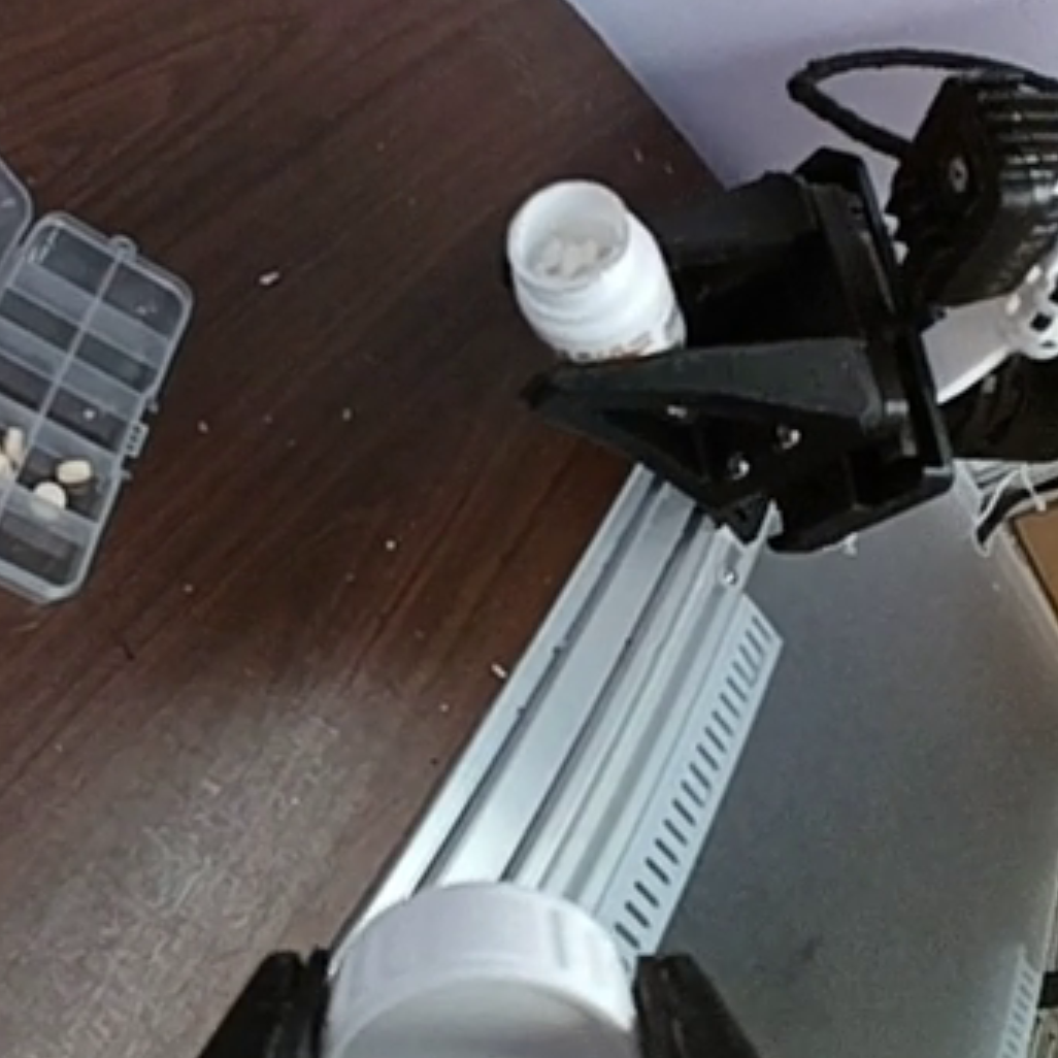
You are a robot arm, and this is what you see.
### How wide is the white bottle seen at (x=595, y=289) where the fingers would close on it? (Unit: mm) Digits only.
33

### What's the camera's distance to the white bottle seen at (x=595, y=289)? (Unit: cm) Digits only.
20.9

